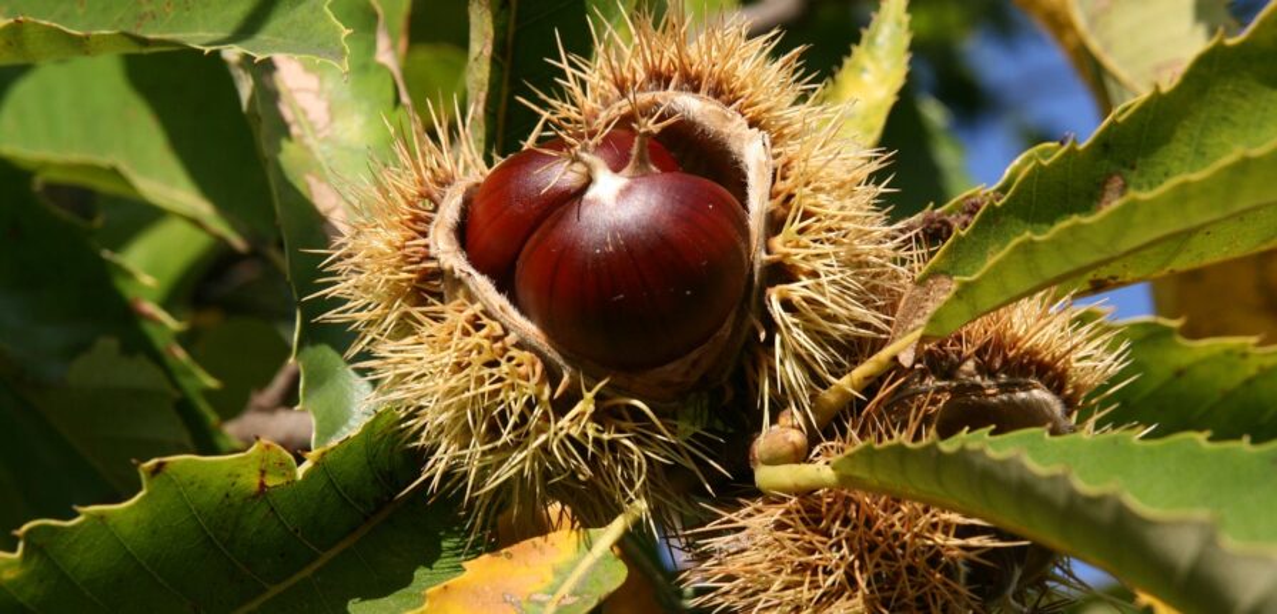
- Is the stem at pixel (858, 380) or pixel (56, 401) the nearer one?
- the stem at pixel (858, 380)
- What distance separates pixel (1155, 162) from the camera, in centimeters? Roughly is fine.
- 25 cm
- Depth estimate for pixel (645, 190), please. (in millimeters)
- 261 mm
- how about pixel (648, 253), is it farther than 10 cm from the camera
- yes
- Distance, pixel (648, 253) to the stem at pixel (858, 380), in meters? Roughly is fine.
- 0.03 m
